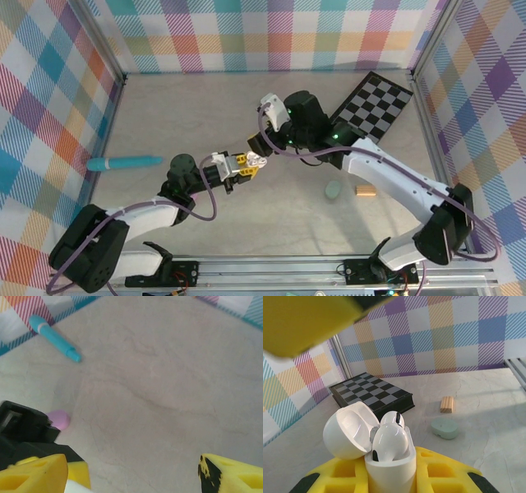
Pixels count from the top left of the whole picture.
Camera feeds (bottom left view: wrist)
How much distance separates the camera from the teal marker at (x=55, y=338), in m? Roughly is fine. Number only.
0.49

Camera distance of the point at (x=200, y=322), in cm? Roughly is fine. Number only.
50

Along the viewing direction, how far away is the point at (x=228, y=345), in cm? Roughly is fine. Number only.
45

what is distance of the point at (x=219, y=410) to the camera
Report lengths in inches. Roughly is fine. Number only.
15

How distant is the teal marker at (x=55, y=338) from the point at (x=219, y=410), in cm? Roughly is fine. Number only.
44

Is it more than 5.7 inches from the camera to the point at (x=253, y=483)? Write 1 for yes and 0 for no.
0

